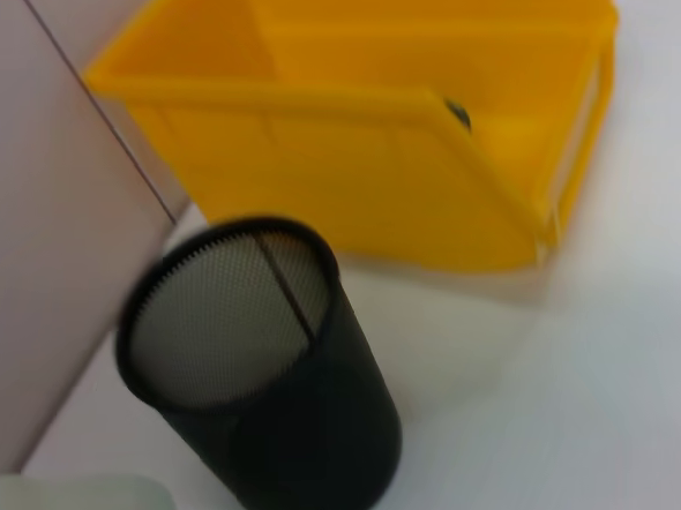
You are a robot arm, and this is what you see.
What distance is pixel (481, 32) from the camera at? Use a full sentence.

Looking through the camera, pixel (481, 32) is about 37.6 centimetres away.

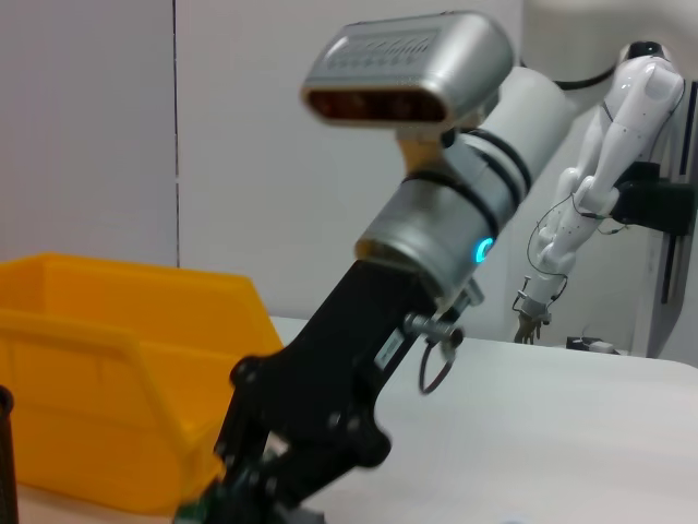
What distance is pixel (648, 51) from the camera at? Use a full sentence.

Looking through the camera, pixel (648, 51) is about 188.0 centimetres away.

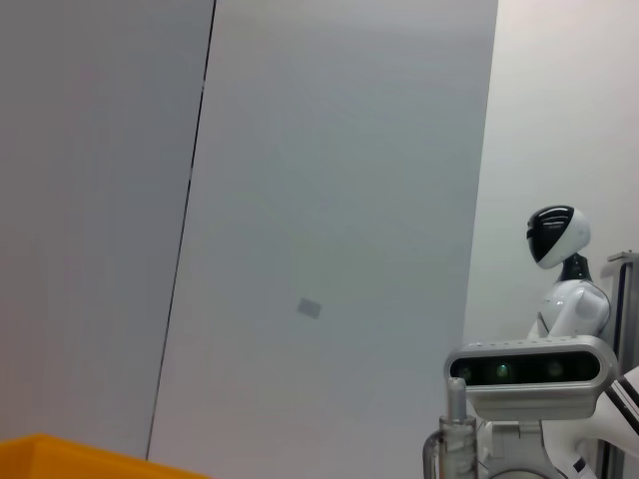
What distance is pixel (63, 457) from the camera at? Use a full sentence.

Looking through the camera, pixel (63, 457) is about 54.1 centimetres away.

